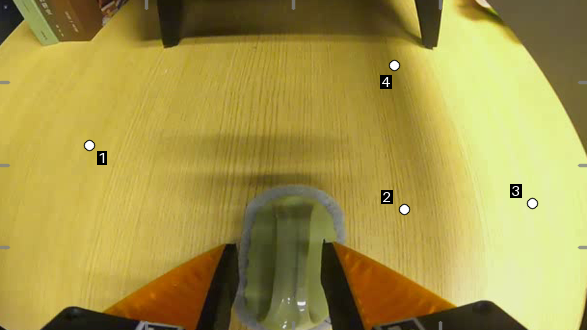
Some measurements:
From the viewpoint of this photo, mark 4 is 318 mm away.
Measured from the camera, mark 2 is 250 mm away.
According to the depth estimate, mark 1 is 290 mm from the camera.
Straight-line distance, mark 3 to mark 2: 139 mm.
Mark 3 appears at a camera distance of 241 mm.
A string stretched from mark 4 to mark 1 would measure 349 mm.
